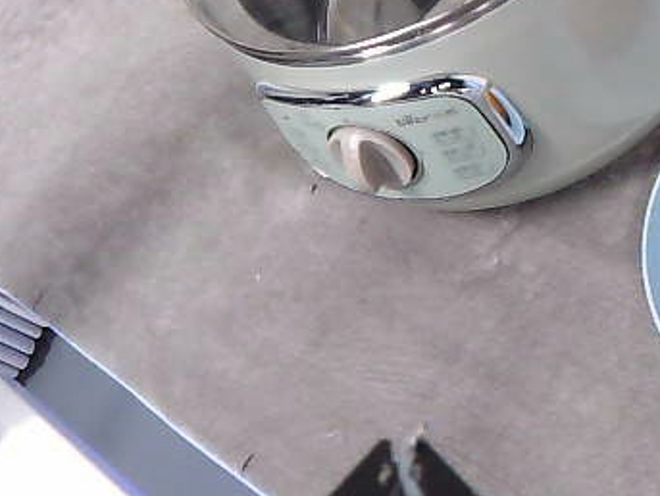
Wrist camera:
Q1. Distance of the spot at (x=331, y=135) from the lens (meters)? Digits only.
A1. 0.365

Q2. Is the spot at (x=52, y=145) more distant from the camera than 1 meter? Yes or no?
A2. no

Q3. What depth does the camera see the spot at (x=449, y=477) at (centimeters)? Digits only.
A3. 11.3

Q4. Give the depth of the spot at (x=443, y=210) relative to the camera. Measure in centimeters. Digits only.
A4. 40.9

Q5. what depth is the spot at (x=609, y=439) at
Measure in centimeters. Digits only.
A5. 34.7

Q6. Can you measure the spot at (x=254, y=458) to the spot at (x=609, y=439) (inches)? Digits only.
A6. 7.0

